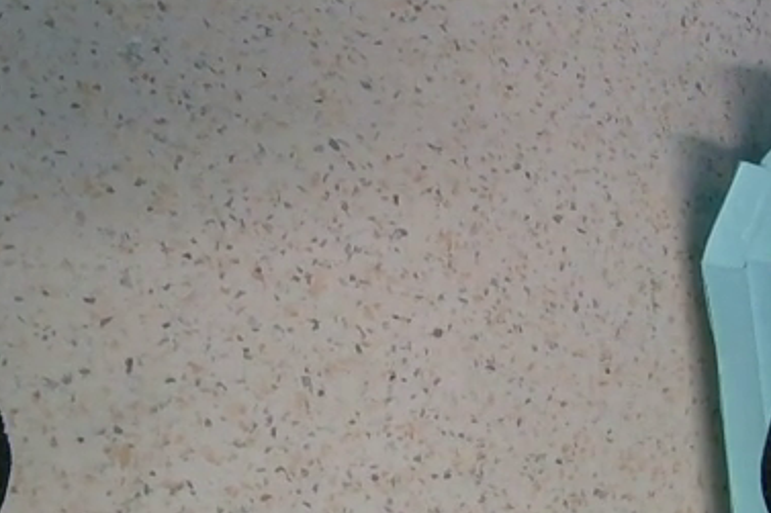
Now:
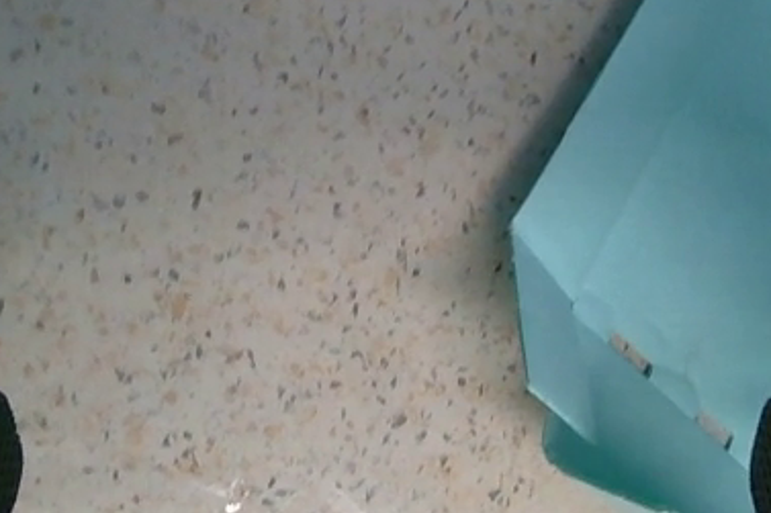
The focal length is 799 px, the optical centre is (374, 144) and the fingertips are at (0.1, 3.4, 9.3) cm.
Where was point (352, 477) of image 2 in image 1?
out of view
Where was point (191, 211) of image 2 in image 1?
[126, 376]
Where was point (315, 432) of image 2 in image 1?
out of view
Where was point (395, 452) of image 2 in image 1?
out of view
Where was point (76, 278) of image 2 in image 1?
[40, 446]
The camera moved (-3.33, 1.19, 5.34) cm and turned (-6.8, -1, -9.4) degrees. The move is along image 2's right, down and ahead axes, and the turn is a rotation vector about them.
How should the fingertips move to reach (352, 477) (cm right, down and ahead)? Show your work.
Match in image 1: out of view, so can't triangulate
Depth by eye ≈ 19.5 cm
Right of the camera = (x - centre x) × depth / focal length = (352 - 374) × 19.5 / 799 = -0.5 cm
Down from the camera = (y - centre y) × depth / focal length = (477 - 144) × 19.5 / 799 = 8.1 cm
From the fingertips = (right, down, depth) - fingertips = (-0.5, 8.1, 19.5) - (0.1, 3.4, 9.3) = (-0.6, 4.7, 10.2) cm
Would the fingertips close on that exact spot? no
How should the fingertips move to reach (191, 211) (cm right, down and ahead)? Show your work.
Match in image 1: (126, 376)
Lens distortion: small
With the camera's turn undone = (126, 376) rotated by (6.8, 1, 9.4) degrees = (121, 235)
Disparity in x = 121 - 191 = -70 px
Pixels from centre = 121 - 374 = -253 px
Depth = (focal length × move right - pixels from centre × move ahead) / disparity = (799 × (-3.33) - (-253) × 5.34) / (-70) = (-2660.67 - (-1351.02)) / (-70) = -1309.65 / (-70) = 18.7 cm
Right of the camera = (x - centre x) × depth / focal length = (191 - 374) × 18.7 / 799 = -4.3 cm
Down from the camera = (y - centre y) × depth / focal length = (211 - 144) × 18.7 / 799 = 1.6 cm
From the fingertips = (right, down, depth) - fingertips = (-4.3, 1.6, 18.7) - (0.1, 3.4, 9.3) = (-4.4, -1.8, 9.4) cm
Would the fingertips close on that exact spot? no
